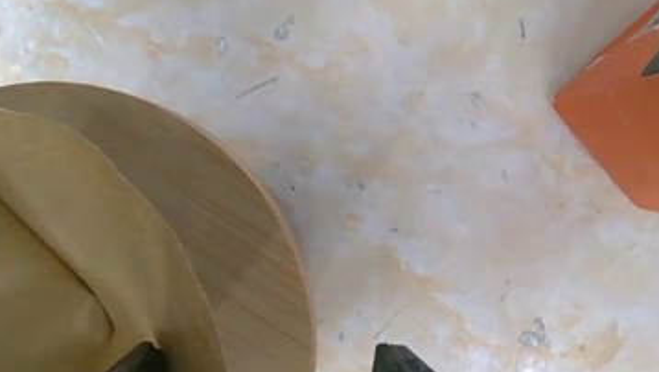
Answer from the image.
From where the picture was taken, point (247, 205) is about 17.4 centimeters away.
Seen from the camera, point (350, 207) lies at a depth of 31.7 centimeters.
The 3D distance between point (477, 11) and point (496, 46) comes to 1.5 centimeters.
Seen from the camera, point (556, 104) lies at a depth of 30.5 centimeters.
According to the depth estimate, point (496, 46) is 31.3 centimeters from the camera.
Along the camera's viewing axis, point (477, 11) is 31.4 centimeters out.
